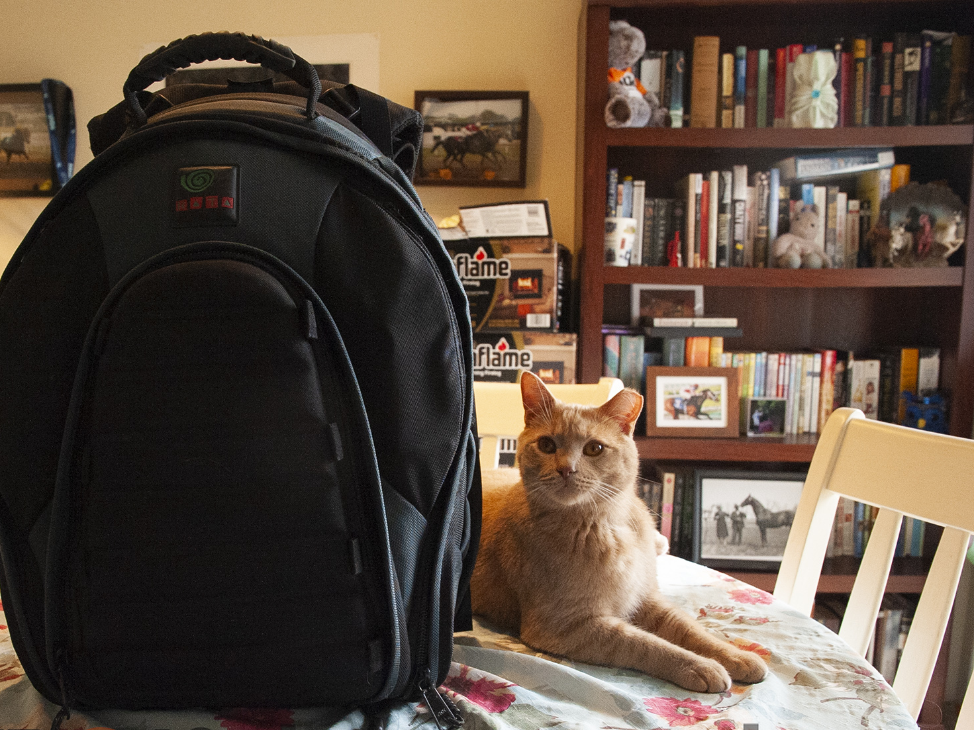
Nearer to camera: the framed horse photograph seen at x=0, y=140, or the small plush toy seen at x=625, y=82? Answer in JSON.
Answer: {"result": "small plush toy"}
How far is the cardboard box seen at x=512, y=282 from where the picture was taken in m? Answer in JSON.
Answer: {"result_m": 1.96}
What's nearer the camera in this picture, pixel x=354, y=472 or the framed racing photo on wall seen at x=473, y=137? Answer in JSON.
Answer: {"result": "pixel x=354, y=472"}
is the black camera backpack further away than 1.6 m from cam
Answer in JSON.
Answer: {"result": false}
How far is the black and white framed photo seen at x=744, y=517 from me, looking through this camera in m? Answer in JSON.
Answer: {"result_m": 2.01}
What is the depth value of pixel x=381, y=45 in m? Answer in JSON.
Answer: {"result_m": 2.15}
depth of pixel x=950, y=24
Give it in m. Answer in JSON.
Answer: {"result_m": 1.94}
